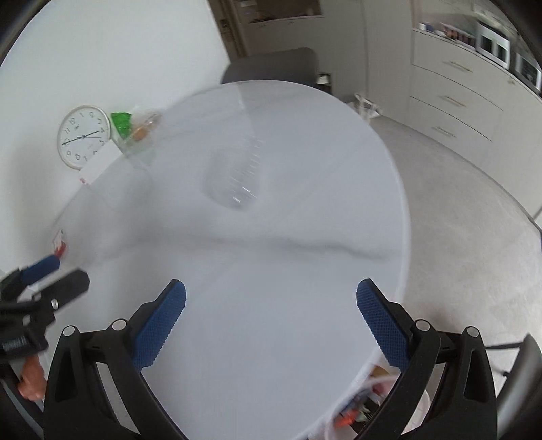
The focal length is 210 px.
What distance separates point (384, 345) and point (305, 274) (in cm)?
18.8

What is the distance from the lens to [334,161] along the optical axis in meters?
0.355

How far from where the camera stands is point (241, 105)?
0.570 m

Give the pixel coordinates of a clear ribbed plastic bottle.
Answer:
[234, 176]

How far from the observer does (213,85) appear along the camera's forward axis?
0.823 meters

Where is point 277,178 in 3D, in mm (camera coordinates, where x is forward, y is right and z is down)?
(360, 12, -77)

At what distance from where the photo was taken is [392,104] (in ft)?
4.488

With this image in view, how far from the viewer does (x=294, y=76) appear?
0.680 meters

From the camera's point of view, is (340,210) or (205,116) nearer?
(340,210)

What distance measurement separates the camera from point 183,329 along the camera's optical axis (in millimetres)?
249

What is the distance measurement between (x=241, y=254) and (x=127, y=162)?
0.581 meters

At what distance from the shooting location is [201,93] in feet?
2.491

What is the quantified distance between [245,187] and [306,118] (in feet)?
0.797

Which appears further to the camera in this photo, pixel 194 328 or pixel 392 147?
pixel 392 147

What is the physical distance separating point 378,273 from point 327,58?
6.739 feet

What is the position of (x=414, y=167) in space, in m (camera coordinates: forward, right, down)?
(1.202, 1.028, -0.397)

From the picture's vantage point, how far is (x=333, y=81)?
5.394 feet

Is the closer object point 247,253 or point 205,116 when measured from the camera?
point 247,253
